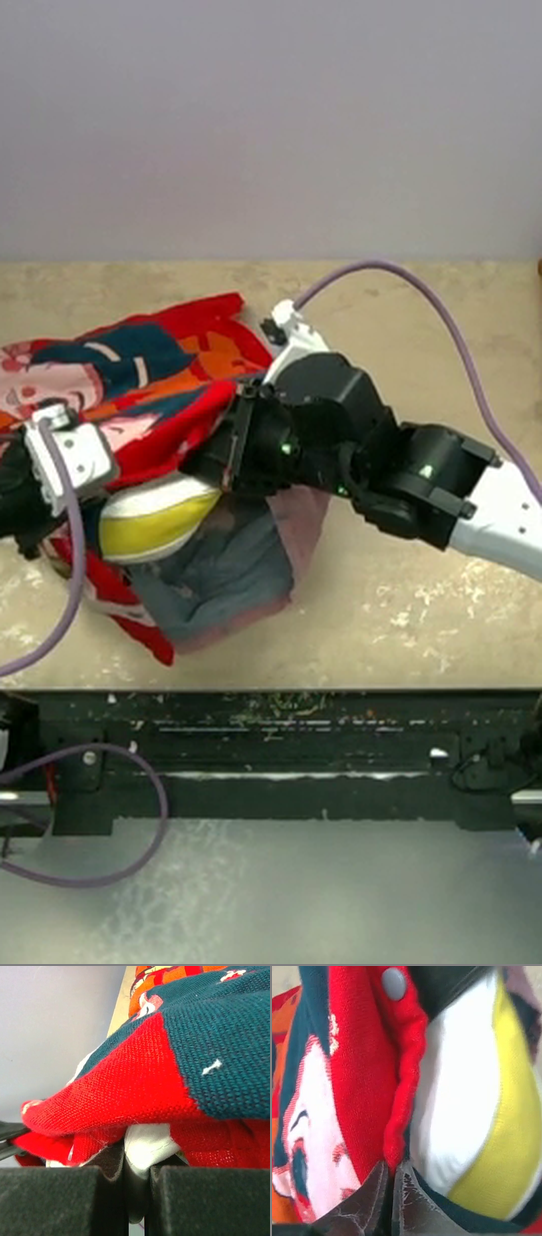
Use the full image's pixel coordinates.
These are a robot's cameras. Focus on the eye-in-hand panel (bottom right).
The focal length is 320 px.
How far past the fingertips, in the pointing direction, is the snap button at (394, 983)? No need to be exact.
Along where the gripper points, the separation between its tips and the snap button at (394, 983) is 59 mm.

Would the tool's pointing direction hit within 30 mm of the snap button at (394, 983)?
No

